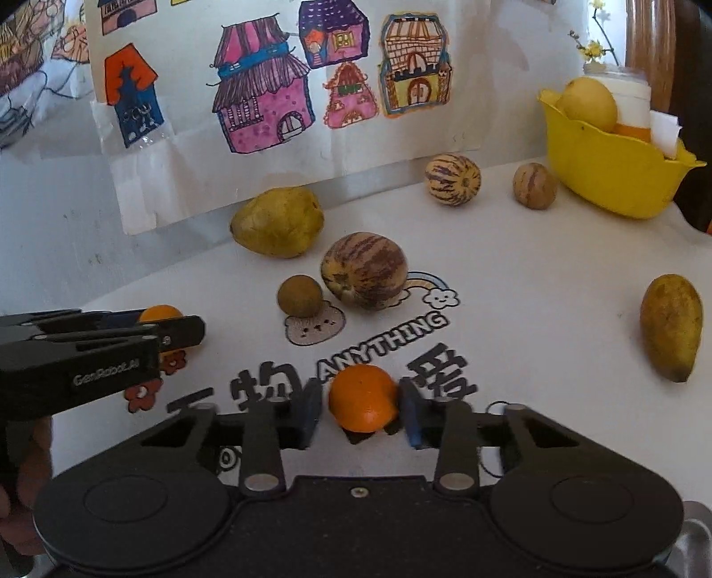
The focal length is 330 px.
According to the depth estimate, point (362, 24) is 7.8 inches from the camera.
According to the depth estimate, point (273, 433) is 3.0 inches from the camera.
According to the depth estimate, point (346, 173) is 11.1 inches from the camera.
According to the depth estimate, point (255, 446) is 2.7 inches from the camera.
